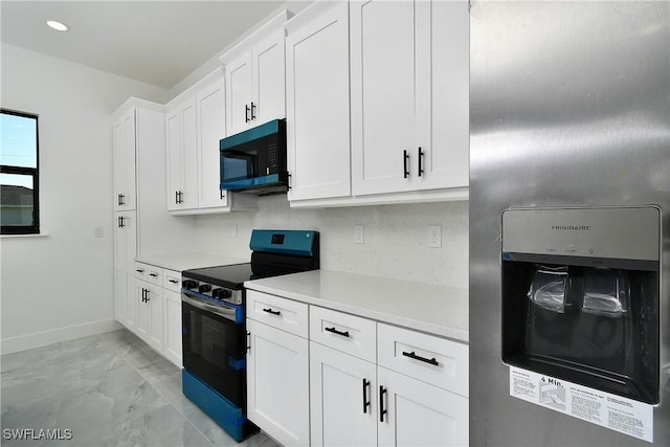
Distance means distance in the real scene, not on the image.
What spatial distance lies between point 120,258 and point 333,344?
10.5 ft

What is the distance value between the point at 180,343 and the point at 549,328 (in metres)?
2.51

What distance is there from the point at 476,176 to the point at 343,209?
4.53 ft

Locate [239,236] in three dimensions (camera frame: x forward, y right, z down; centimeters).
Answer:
(305, -90, 12)

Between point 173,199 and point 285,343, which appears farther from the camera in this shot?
point 173,199

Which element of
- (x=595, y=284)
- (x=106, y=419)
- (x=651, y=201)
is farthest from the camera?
(x=106, y=419)

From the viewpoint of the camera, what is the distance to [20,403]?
2.27m

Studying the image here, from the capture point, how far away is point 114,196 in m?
3.73

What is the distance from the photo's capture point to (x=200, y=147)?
2.87 meters

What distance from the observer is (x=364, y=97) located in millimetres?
1597

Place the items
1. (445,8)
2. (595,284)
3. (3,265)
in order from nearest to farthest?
(595,284)
(445,8)
(3,265)

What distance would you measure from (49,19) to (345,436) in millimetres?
3844

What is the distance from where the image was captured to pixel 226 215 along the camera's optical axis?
10.5ft

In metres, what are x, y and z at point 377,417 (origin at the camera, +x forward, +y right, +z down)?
(1.24, 0.16, 0.74)

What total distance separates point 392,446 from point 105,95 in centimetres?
443

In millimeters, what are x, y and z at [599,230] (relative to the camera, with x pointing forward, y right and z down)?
(608, 496, 14)

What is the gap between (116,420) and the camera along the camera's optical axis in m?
2.07

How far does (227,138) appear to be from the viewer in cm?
246

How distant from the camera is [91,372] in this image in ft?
9.00

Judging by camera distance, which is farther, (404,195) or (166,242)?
(166,242)

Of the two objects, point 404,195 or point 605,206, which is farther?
point 404,195

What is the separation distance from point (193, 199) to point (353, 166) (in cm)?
193

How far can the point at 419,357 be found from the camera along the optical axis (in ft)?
3.62
